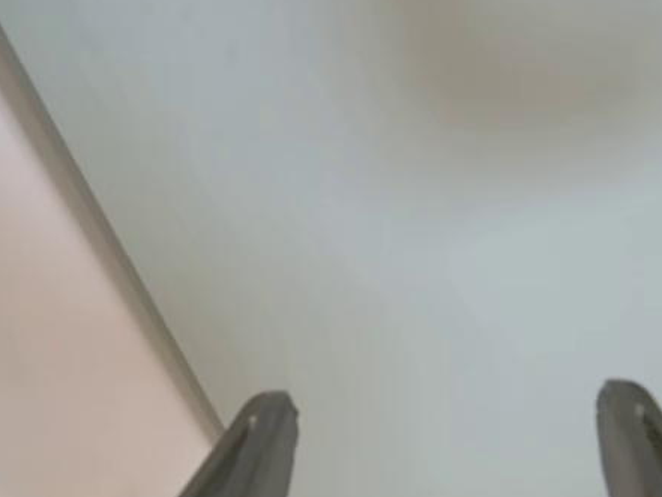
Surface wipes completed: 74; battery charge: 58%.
> Distance of the spot at (400,54) relative to the spot seen at (542,152)? (in metres) Number only.
0.067
> From where the camera stands, is the spot at (14,484) or the spot at (171,153) closer?
spot at (171,153)
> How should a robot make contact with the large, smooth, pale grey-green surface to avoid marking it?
Gently, without scraping it.
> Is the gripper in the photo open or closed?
It is open.
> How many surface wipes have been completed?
A total of 74 surface wipes have been completed.
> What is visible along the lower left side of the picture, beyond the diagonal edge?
A plain, pale pinkish surface.
